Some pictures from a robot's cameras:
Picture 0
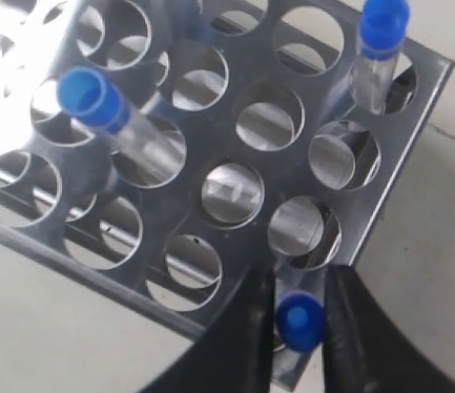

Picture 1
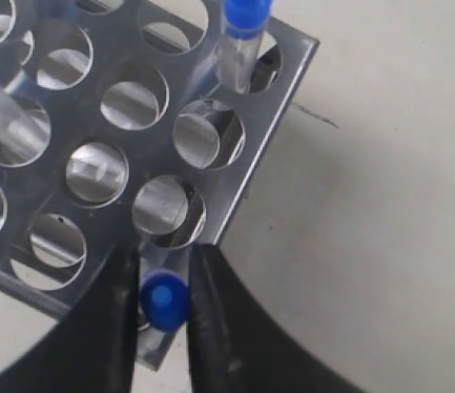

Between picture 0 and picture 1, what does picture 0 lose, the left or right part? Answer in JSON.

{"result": "right"}

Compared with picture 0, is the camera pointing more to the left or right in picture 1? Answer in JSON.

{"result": "right"}

